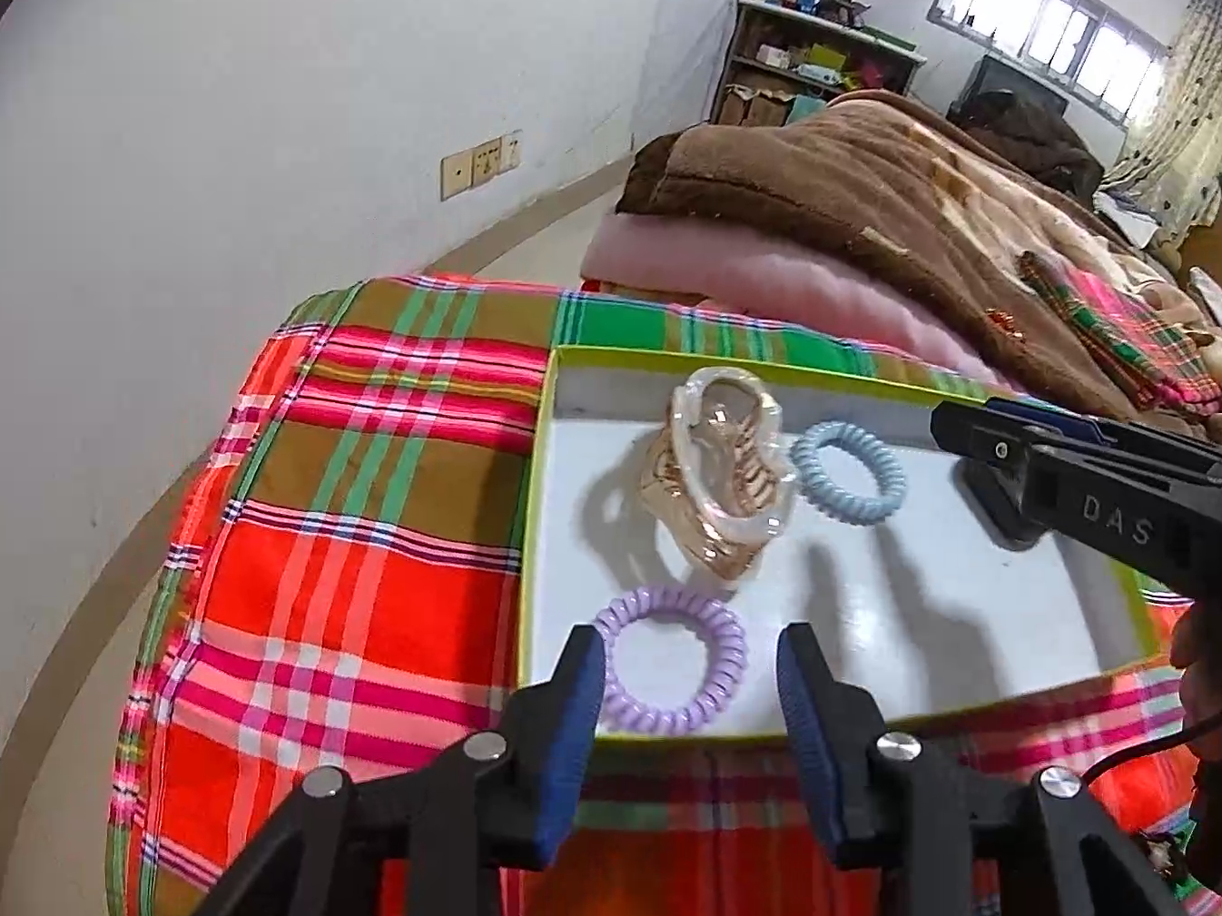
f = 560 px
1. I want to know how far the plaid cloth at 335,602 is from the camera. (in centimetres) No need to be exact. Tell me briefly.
Maybe 16 cm.
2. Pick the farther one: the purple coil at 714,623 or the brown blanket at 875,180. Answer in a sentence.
The farther one is the brown blanket.
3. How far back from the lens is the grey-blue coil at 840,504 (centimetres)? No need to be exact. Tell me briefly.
Close to 23 cm.
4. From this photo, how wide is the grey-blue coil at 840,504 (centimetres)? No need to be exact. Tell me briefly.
The grey-blue coil at 840,504: about 5 cm.
